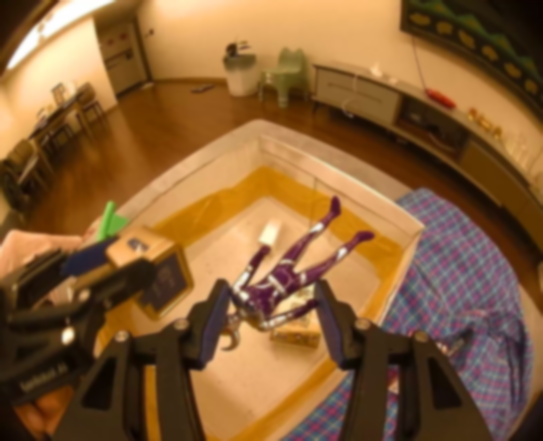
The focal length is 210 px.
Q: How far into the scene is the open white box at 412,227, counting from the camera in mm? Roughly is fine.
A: ~166 mm
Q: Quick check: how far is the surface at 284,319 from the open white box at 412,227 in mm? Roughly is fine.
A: ~147 mm
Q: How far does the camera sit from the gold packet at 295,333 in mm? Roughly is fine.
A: ~200 mm
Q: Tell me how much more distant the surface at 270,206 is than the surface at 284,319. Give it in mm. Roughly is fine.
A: ~221 mm
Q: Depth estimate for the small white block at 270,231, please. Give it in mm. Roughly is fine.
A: ~273 mm
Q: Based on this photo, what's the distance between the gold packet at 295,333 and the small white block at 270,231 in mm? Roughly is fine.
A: ~132 mm
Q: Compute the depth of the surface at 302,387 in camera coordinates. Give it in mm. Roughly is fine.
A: ~156 mm
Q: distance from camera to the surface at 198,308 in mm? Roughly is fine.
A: ~88 mm
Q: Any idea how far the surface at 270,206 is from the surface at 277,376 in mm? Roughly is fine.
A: ~246 mm
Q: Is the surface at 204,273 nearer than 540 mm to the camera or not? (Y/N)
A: Y
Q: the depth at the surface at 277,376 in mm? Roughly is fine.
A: ~194 mm
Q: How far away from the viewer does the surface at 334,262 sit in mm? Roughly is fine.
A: ~124 mm
